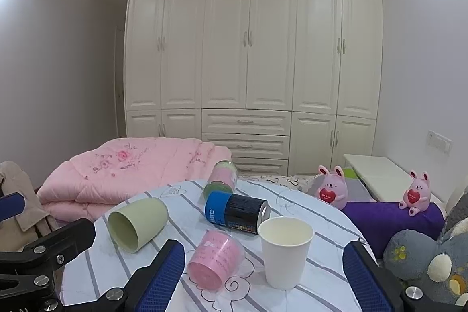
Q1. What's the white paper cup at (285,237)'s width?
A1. Roughly 60 mm

